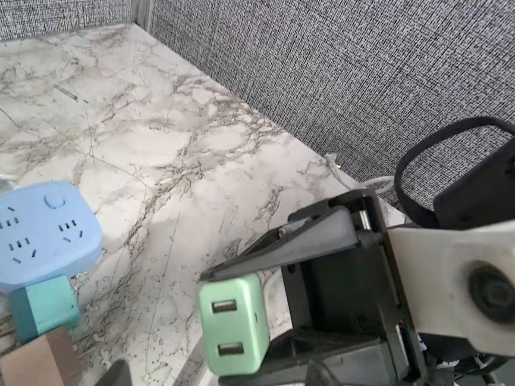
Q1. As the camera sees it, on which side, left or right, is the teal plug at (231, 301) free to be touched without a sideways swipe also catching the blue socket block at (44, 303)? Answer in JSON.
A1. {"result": "right"}

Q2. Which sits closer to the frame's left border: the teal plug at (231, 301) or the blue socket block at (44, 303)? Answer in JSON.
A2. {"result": "the blue socket block"}

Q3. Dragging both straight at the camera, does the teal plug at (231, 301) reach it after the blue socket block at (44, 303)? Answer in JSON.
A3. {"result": "no"}

